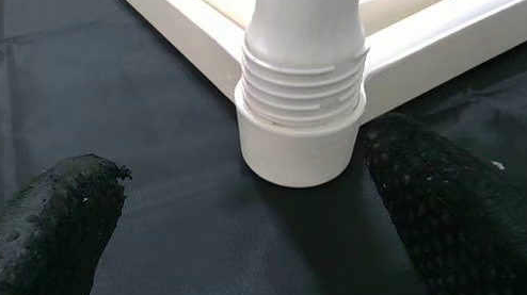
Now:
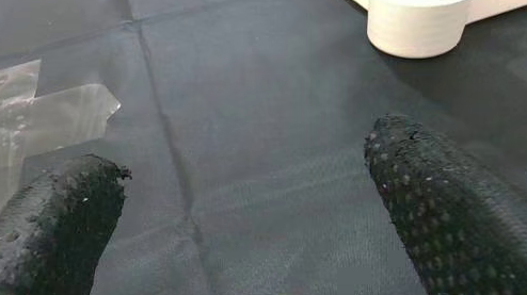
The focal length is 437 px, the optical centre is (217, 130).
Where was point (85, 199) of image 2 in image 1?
on the gripper
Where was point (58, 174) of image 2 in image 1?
on the gripper
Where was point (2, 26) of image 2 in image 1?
out of view
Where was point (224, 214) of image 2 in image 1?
hidden
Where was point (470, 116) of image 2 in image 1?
hidden
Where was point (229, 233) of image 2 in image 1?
hidden
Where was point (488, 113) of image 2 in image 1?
hidden
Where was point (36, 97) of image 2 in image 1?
out of view
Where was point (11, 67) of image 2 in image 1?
out of view
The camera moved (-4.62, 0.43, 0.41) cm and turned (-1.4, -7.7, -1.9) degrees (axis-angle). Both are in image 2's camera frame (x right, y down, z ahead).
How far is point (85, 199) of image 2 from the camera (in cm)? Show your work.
Same point in image 1: it moves with the camera, so can't triangulate
Depth ≈ 8.0 cm
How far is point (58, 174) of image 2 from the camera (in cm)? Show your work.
Same point in image 1: it moves with the camera, so can't triangulate
Depth ≈ 8.0 cm
